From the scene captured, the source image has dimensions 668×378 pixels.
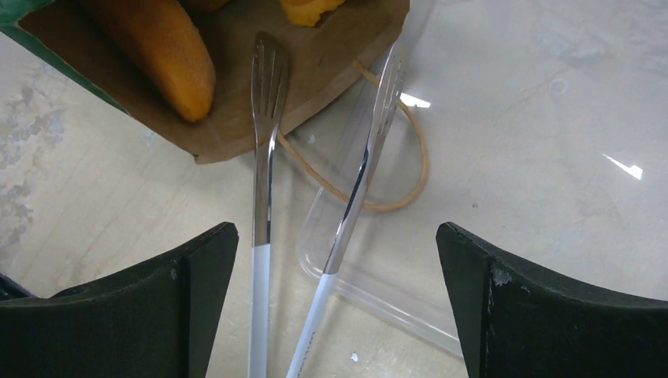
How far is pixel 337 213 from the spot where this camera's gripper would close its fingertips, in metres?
0.107

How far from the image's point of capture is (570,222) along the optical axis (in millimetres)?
222

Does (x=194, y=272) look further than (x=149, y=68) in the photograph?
No

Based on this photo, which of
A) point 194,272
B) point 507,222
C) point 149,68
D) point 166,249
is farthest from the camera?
point 166,249

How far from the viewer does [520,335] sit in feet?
0.271

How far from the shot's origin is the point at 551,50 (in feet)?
0.769

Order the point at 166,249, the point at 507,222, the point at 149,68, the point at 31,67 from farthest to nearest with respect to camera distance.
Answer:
the point at 31,67 > the point at 166,249 > the point at 507,222 > the point at 149,68

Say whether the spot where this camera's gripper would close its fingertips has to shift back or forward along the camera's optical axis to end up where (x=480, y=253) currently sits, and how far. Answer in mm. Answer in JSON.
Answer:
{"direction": "back", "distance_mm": 43}

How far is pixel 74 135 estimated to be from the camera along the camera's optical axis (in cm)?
31.9

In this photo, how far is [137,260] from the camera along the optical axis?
11.47 inches

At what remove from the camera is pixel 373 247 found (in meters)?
0.248

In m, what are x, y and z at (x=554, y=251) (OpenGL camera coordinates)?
(0.142, -0.038, -0.222)

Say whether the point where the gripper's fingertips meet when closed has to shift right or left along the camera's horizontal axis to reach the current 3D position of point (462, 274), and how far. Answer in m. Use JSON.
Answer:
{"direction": "right", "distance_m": 0.045}

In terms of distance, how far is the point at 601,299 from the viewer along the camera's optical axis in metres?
0.067

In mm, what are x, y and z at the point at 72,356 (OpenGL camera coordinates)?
(-48, -29, -60)

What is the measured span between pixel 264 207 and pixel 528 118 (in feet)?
0.653

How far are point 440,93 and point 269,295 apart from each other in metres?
0.199

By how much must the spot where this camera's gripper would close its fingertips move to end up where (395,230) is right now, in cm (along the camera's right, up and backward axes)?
(4.1, -1.1, -9.7)

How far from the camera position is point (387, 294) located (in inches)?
9.57

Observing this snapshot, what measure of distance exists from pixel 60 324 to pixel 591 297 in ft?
0.326

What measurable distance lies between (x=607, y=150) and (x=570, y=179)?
0.099ft

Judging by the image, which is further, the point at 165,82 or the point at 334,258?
the point at 334,258

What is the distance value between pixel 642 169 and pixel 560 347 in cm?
21.6

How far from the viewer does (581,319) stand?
0.061 meters

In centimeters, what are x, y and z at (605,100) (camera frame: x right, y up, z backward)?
(17.7, 6.2, -22.4)

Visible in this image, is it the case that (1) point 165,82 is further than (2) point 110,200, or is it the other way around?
(2) point 110,200

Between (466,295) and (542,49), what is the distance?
0.206 meters
